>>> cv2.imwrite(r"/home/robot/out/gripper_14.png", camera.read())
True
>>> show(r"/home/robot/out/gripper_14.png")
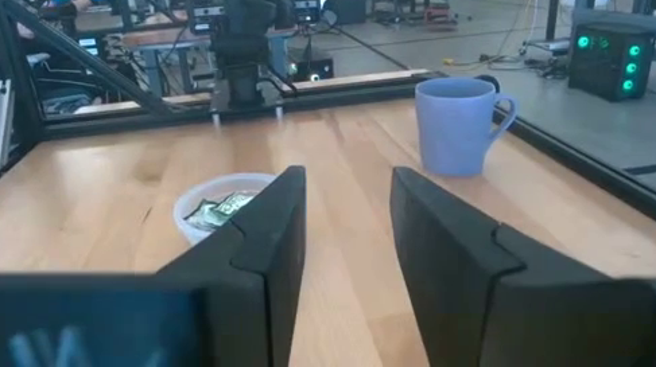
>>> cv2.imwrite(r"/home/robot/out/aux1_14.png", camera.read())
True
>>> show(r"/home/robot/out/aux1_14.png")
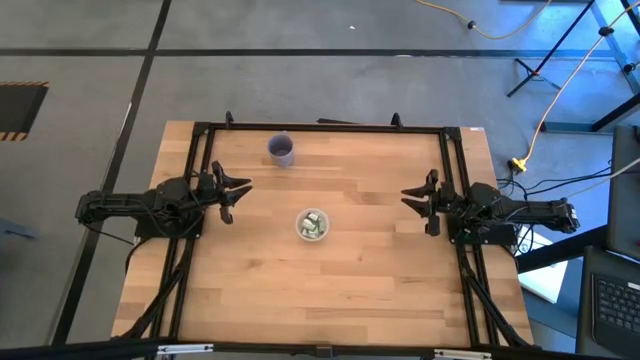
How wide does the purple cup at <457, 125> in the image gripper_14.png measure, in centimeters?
11.0
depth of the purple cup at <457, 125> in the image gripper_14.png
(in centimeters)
48.1
